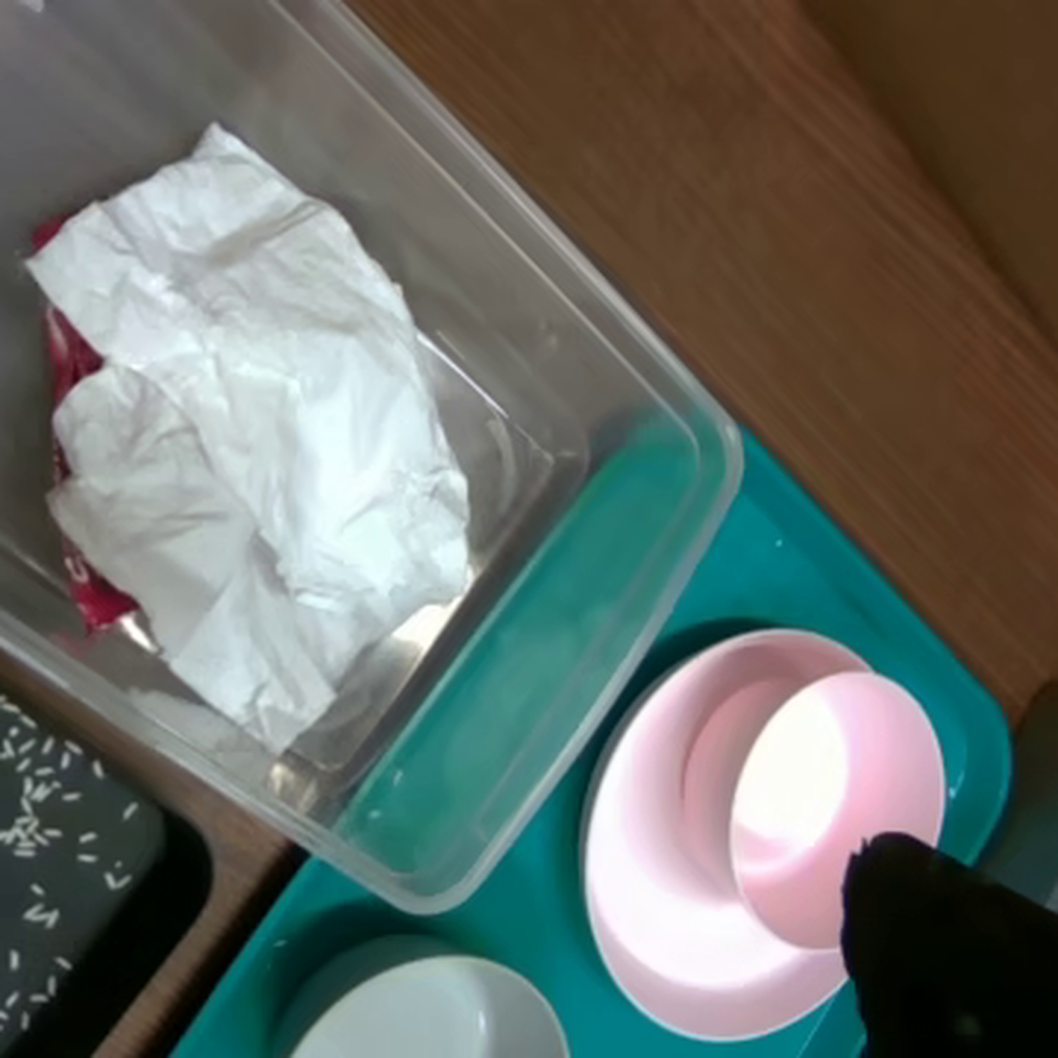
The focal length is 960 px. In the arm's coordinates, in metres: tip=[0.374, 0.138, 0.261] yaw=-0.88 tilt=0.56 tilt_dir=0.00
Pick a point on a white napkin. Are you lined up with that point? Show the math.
White napkin: at (263, 498)
Where the gripper would land: (131, 612)
Error right in the picture ≈ 0.040 m
Error up in the picture ≈ 0.036 m
Picture right, in the arm's axes = (cos(yaw), sin(yaw)) = (cos(-0.88), sin(-0.88)) = (0.637, -0.771)
Picture up, in the arm's axes = (-sin(yaw), cos(yaw)) = (0.771, 0.637)
Move = error right * picture right + error up * picture up = 0.040 * (0.637, -0.771) + 0.036 * (0.771, 0.637) = (0.053, -0.008) m
Target = tip + move = (0.374, 0.138) + (0.053, -0.008) = (0.427, 0.130) m
Length of the move = sqrt(0.053^2 + (-0.008)^2) = 0.054 m
Lined up (within 0.02 m)? 0.054 >= 0.02, so no
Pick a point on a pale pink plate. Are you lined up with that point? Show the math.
Pale pink plate: at (715, 980)
Where the gripper would land: (131, 612)
Error right in the picture ≈ 0.268 m
Error up in the picture ≈ -0.185 m
Picture right, in the arm's axes = (cos(yaw), sin(yaw)) = (cos(-0.88), sin(-0.88)) = (0.637, -0.771)
Picture up, in the arm's axes = (-sin(yaw), cos(yaw)) = (0.771, 0.637)
Move = error right * picture right + error up * picture up = 0.268 * (0.637, -0.771) + (-0.185) * (0.771, 0.637) = (0.028, -0.324) m
Target = tip + move = (0.374, 0.138) + (0.028, -0.324) = (0.402, -0.186) m
Length of the move = sqrt(0.028^2 + (-0.324)^2) = 0.325 m
Lined up (within 0.02 m)? 0.325 >= 0.02, so no
